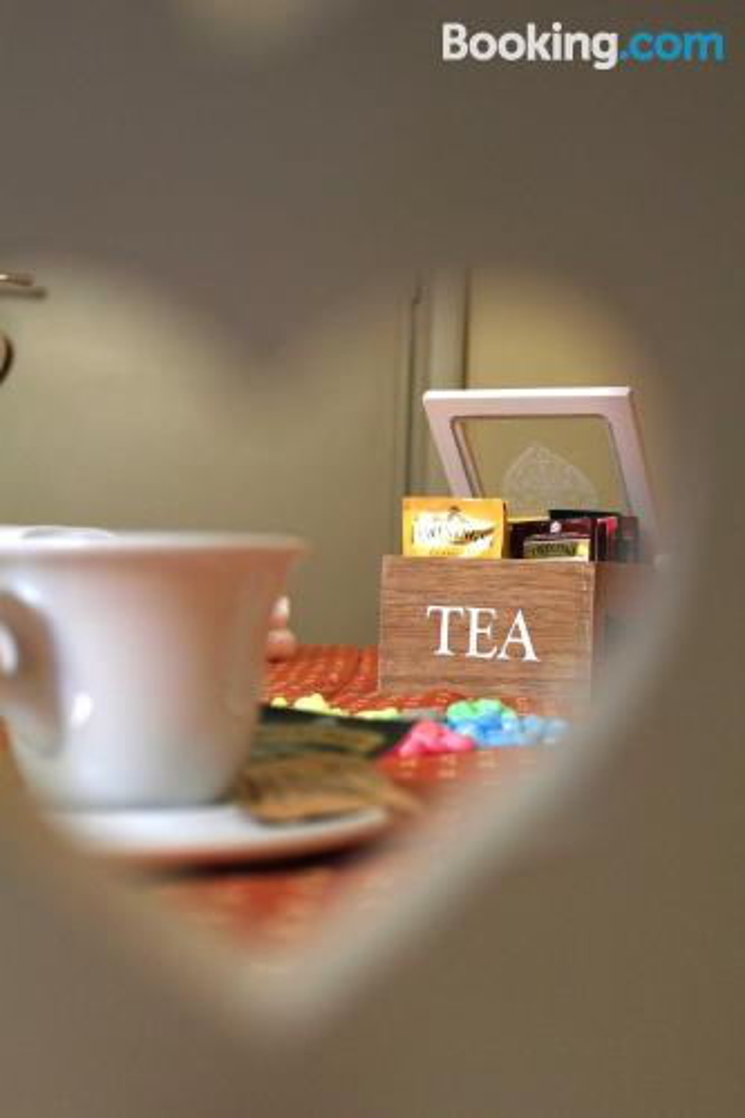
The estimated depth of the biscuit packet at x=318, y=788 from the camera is seventy-two centimetres.
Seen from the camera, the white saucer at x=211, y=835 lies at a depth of sixty-seven centimetres.
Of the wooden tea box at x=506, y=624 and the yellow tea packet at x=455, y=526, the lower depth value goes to the wooden tea box.
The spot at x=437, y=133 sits one hundred six centimetres from the camera.
